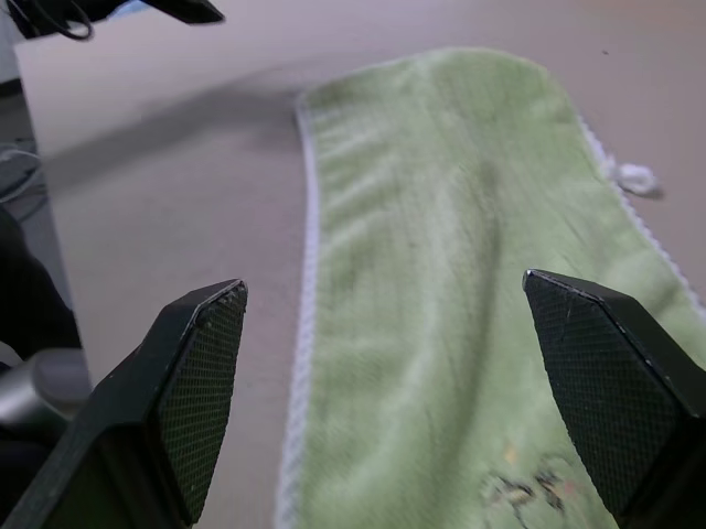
From the lens, the spot at pixel (605, 250) is about 253 mm away.
Looking at the faint dark logo at (527, 486) and the spot at pixel (555, 327), the camera sits closer to the spot at pixel (555, 327).
Between the spot at pixel (489, 299) and the faint dark logo at (527, 486), the distance is 93 mm.
Relative to the camera, the spot at pixel (489, 299) sits at a depth of 234 mm.
The distance from the camera to the spot at pixel (254, 138) is 373 mm.
The nearer to the camera, of the spot at pixel (206, 335) and the spot at pixel (477, 47), is the spot at pixel (206, 335).
Looking through the camera, the spot at pixel (467, 400) is about 200 mm away.
From the spot at pixel (254, 138) to the spot at pixel (206, 335) it is 327 mm.
